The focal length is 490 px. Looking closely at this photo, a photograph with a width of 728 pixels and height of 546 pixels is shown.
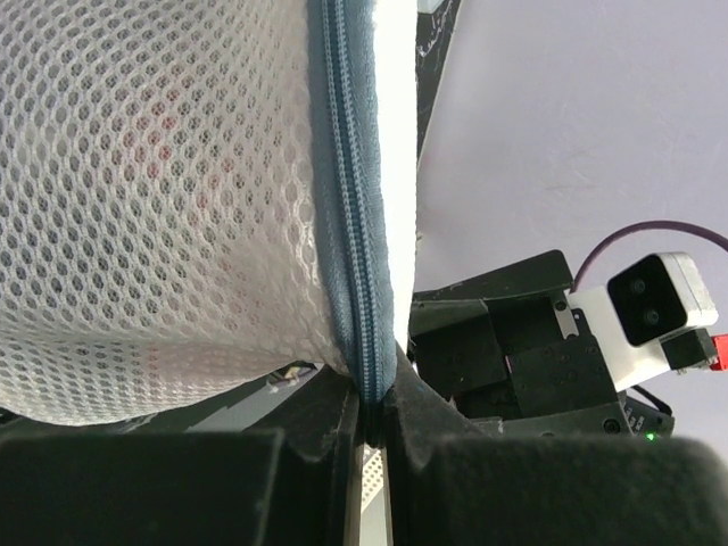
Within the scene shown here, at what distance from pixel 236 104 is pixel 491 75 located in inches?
25.85

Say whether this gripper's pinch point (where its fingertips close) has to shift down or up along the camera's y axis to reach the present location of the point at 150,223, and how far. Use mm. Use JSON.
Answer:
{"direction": "up", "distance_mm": 29}

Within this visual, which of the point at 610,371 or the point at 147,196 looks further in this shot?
the point at 610,371

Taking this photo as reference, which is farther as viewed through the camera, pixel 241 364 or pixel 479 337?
pixel 479 337

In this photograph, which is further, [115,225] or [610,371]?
[610,371]

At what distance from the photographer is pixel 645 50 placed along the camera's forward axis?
1.849 ft

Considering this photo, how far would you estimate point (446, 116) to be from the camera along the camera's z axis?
725mm

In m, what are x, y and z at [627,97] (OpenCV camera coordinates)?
(0.321, -0.214, 0.586)

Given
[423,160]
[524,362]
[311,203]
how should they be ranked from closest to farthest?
[311,203]
[524,362]
[423,160]

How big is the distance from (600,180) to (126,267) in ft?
2.116

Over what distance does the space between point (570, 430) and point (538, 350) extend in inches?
1.75

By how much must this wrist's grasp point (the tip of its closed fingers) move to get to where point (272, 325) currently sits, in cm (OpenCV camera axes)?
(-2.2, -0.8, -4.4)

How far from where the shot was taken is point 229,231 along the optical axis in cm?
9.8

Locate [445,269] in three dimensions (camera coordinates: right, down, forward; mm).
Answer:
(134, -6, 806)

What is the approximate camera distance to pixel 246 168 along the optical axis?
0.305 feet

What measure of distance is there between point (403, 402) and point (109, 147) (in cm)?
7.6

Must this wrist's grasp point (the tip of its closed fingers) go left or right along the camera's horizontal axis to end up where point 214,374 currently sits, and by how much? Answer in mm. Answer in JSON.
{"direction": "left", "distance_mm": 40}

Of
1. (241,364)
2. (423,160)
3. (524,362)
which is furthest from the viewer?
(423,160)

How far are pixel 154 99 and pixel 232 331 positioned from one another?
0.051 m

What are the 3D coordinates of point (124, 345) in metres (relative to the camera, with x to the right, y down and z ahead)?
(-0.057, 0.017, 0.118)

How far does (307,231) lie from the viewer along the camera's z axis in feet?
0.293

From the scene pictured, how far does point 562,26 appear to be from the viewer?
23.81 inches

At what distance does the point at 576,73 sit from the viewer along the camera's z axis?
61.1 centimetres

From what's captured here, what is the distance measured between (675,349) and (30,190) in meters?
0.276

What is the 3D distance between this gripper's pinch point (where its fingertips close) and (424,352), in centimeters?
12.9

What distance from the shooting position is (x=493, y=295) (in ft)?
0.838

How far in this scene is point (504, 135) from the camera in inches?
26.94
